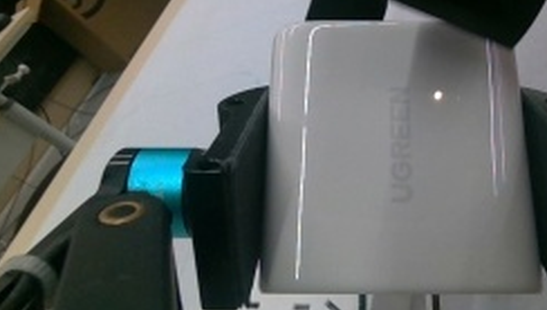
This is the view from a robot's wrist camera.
[request] Please report the distance between the lens and the white UGREEN wall charger at 400,174.
[reply] About 0.087 meters.
[request] Compute the depth of point 449,140 in camera coordinates.
[reply] It's roughly 0.087 meters from the lens.
[request] Which is closest to the camera between point 498,302 and point 285,192?
[reply] The nearer one is point 285,192.
